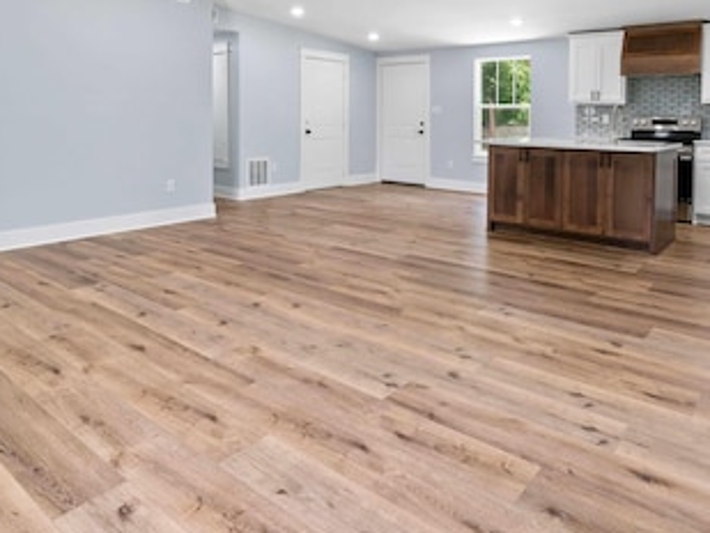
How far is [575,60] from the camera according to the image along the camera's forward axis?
6.73 m

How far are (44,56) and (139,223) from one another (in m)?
1.74

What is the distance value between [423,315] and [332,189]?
550 cm

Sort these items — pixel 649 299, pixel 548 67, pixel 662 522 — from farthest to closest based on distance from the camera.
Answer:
pixel 548 67, pixel 649 299, pixel 662 522

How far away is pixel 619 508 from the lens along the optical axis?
1733mm

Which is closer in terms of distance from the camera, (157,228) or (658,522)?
(658,522)

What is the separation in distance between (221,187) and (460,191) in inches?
137

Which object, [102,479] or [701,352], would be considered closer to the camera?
[102,479]

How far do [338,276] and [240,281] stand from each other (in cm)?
67

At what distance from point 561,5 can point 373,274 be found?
3.85 m

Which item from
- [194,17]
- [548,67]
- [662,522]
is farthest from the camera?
[548,67]

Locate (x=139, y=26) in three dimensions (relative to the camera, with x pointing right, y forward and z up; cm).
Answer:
(-206, 529, 233)

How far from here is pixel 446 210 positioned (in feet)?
22.4

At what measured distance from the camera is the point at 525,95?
7.75 metres

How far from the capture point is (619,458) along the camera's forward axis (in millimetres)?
1965

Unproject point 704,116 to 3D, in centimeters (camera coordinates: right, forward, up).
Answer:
(402, 621, 175)

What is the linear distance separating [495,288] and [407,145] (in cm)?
569

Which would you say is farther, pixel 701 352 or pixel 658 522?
pixel 701 352

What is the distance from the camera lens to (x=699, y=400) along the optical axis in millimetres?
2317

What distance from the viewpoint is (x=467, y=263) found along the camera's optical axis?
442 centimetres

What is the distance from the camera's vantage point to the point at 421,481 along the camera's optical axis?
6.16 feet

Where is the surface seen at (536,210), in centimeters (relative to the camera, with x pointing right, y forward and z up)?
(169, 522, 55)

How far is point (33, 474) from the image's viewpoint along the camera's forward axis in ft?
6.41
